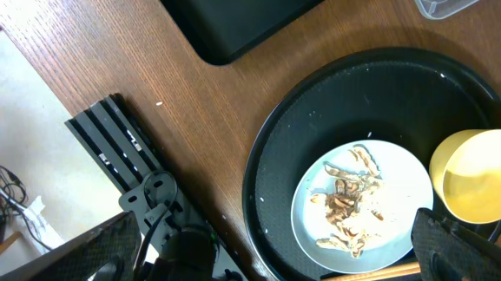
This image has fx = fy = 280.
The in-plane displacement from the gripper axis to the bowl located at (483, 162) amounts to 10.6 inches to the right and 5.3 inches down.
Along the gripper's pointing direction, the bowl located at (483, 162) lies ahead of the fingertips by 9.4 inches.
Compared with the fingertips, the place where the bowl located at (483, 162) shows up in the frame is higher.
